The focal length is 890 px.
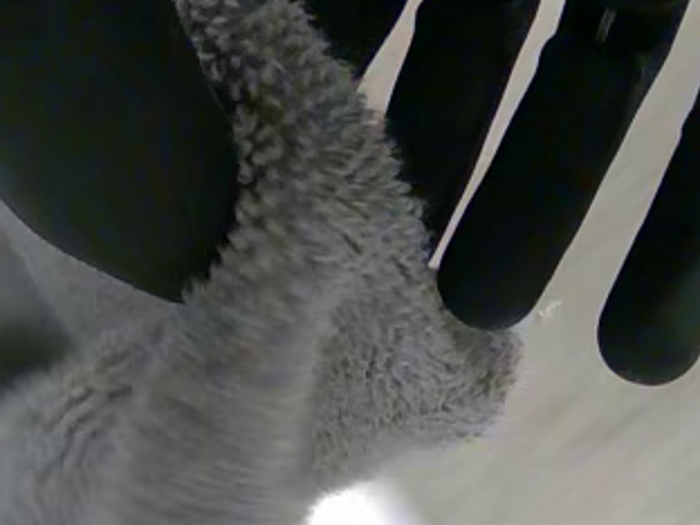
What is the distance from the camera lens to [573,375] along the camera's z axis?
59.3cm

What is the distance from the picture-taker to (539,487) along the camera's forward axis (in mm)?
588

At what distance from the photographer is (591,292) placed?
601 mm

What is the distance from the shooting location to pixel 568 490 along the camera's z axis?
0.58 metres

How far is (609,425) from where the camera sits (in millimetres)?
574
